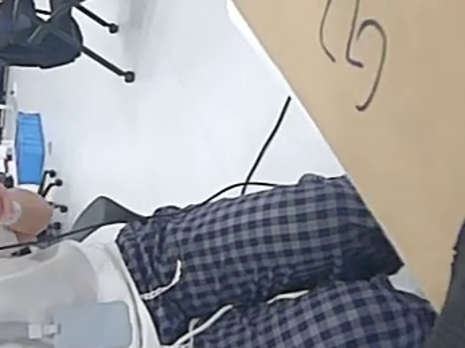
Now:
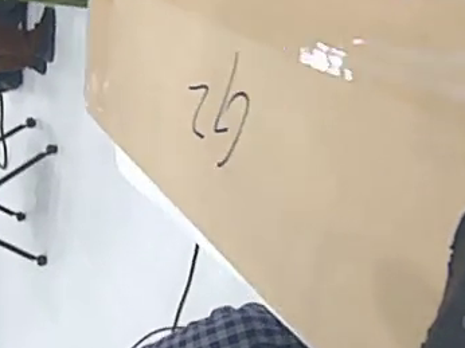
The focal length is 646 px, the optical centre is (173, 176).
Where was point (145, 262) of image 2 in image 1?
[234, 97]
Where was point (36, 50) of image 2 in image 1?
out of view
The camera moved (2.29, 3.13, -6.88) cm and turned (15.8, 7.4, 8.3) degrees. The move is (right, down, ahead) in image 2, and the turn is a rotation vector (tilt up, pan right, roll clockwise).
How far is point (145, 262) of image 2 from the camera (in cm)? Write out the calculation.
In image 1: (234, 97)
Lens distortion: small
Corrected for the turn = (234, 97) rotated by (-15.8, -7.4, -8.3) degrees = (151, 274)
Parallax in y = 274 - 262 = 12 px
Pixels from centre = 274 - 176 = 98 px
Depth = (focal length * move down - pixels from centre * move ahead) / parallax = (646 * 3.13 - 98 * (-6.88)) / 12 = (2021.98 - (-674.24)) / 12 = 2696.22 / 12 = 224.7 cm
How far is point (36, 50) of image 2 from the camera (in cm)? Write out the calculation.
In image 1: out of view, so can't triangulate
Depth ~ 304.0 cm
